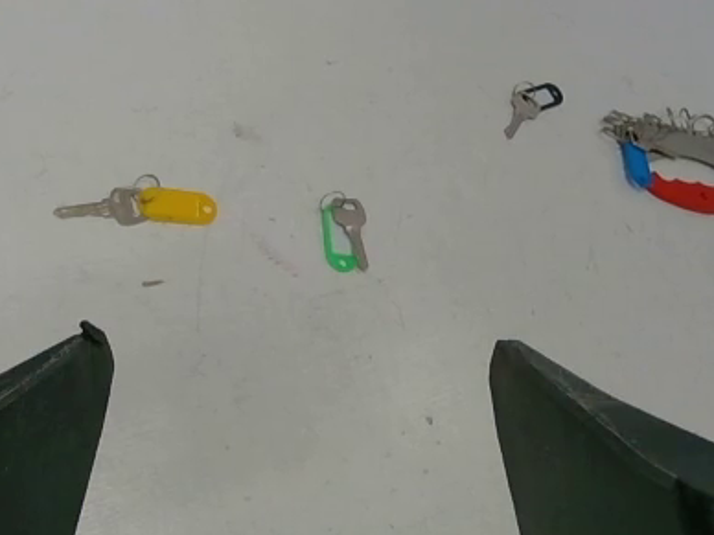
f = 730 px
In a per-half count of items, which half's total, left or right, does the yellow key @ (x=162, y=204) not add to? right
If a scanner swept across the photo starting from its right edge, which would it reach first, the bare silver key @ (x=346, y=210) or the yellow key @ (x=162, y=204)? the bare silver key
